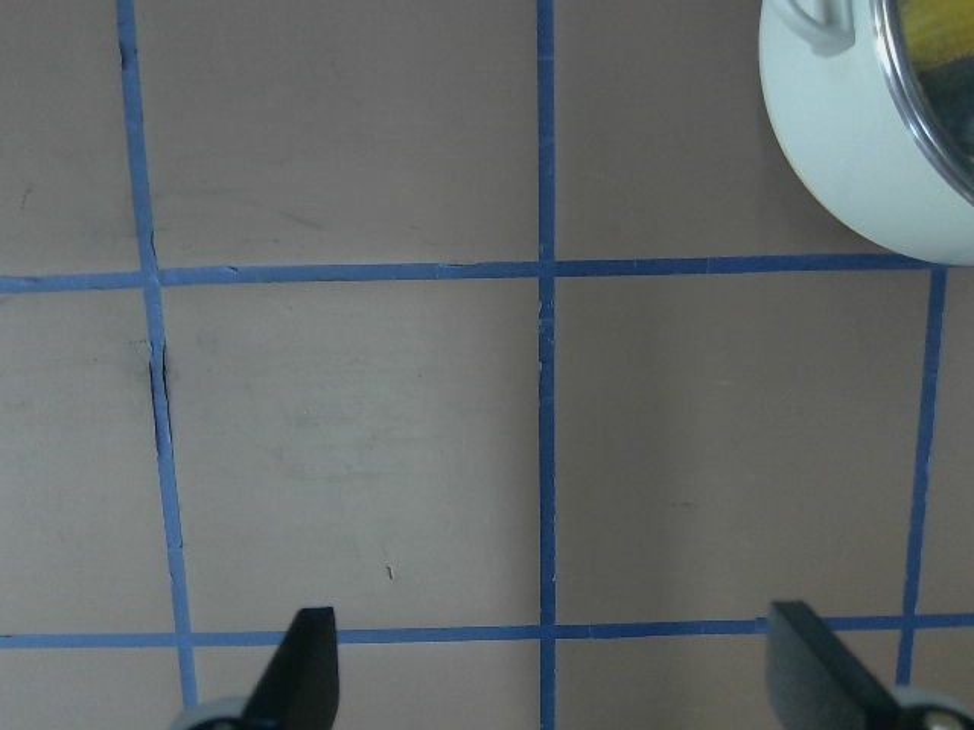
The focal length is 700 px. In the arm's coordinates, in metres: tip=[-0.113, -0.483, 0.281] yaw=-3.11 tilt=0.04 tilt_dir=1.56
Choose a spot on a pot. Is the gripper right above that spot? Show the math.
Pot: at (868, 137)
Spot straight below the gripper: (512, 393)
Offset right in the image ~ 0.154 m
Offset up in the image ~ 0.133 m
Image right, in the arm's axes = (cos(yaw), sin(yaw)) = (cos(-3.11), sin(-3.11)) = (-1.000, -0.032)
Image up, in the arm's axes = (-sin(yaw), cos(yaw)) = (0.032, -1.000)
Move = offset right * image right + offset up * image up = 0.154 * (-1.000, -0.032) + 0.133 * (0.032, -1.000) = (-0.150, -0.138) m
New position = tip + move = (-0.113, -0.483) + (-0.150, -0.138) = (-0.263, -0.621) m
Length of the move = sqrt((-0.150)**2 + (-0.138)**2) = 0.204 m
Lined up (within 0.02 m)? 0.204 >= 0.02, so no
